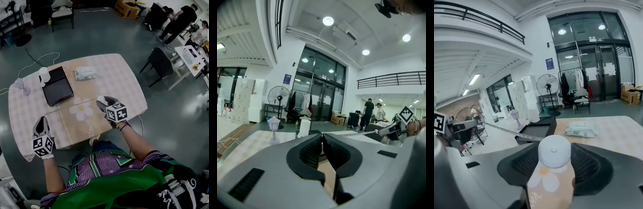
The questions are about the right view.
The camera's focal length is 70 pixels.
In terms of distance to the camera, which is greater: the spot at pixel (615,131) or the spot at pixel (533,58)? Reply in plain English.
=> The spot at pixel (533,58).
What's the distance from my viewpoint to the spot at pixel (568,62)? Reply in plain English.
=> Roughly 2.69m.
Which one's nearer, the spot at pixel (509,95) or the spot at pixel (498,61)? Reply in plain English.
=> The spot at pixel (498,61), by the look of it.
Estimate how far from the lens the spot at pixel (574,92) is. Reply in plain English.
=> I'd estimate 2.94m.
